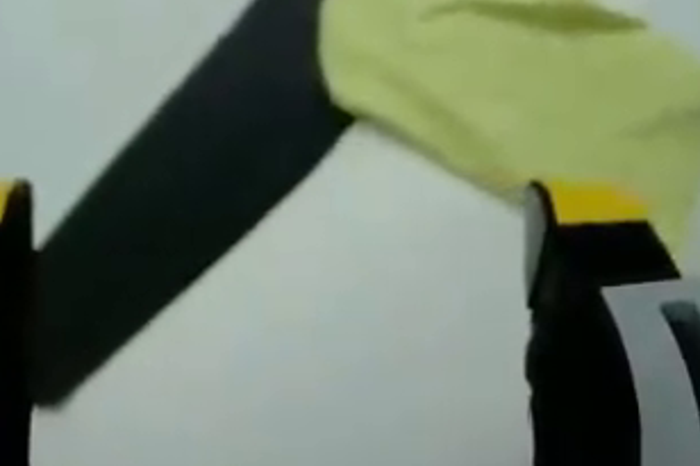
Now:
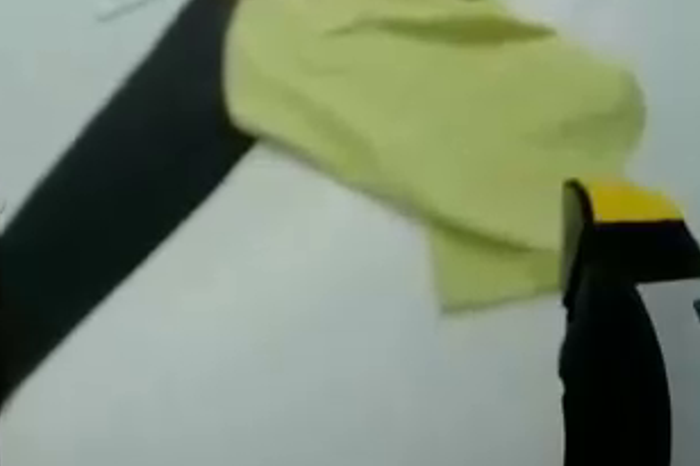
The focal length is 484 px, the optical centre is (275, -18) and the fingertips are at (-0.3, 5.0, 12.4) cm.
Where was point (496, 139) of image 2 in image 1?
[595, 129]
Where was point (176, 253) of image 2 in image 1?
[268, 235]
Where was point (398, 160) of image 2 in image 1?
[502, 147]
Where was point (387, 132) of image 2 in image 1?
[489, 118]
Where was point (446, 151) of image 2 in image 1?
[548, 139]
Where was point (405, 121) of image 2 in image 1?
[507, 107]
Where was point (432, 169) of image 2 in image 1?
[535, 158]
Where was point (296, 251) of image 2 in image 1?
[398, 238]
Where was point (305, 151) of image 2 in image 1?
[408, 133]
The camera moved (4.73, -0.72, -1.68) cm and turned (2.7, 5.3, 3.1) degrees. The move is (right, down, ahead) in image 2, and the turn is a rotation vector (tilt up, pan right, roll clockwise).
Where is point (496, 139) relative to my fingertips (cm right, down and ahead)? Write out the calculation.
Match in image 1: (595, 129)
Lens distortion: too large to triangulate
Estimated depth ≈ 31.6 cm
Right of the camera ≈ 16.3 cm
Down from the camera ≈ 11.6 cm
From the fingertips = (right, down, depth) − fingertips = (16.3, 11.6, 31.6) − (-0.3, 5.0, 12.4) = (16.6, 6.6, 19.2) cm
Between the fingers? no
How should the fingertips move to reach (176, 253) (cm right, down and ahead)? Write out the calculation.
Match in image 1: (268, 235)
Lens distortion: too large to triangulate
Estimated depth ≈ 28.1 cm
Right of the camera ≈ -6.6 cm
Down from the camera ≈ 18.1 cm
From the fingertips = (right, down, depth) − fingertips = (-6.6, 18.1, 28.1) − (-0.3, 5.0, 12.4) = (-6.3, 13.1, 15.7) cm
Between the fingers? no
